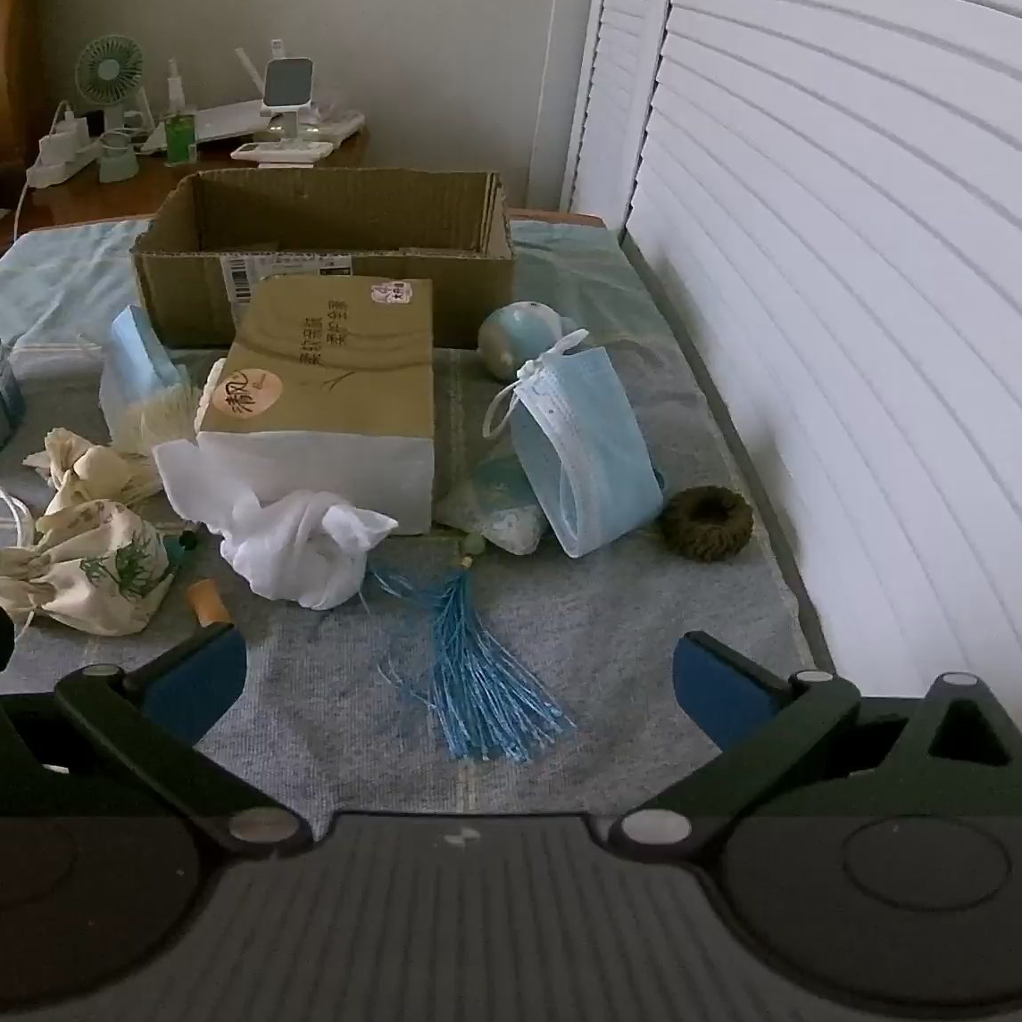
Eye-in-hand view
(1) In this photo, which edge of the tissue pack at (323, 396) faces toward the blue face mask: left or right?
Solution: Right.
(2) Suppose the image is cut in two down the middle and only the left piece is saved. Is the part of the cardboard box at (228, 227) in the saved piece?
Solution: Yes.
(3) Sliding the tissue pack straight sideways in the image until it meets the blue tassel, which direction would it travel: left or right?
Solution: Right.
(4) To drag the cardboard box at (228, 227) away from the centre of the photo, which way should it be pulled, right or left?
Solution: Left.
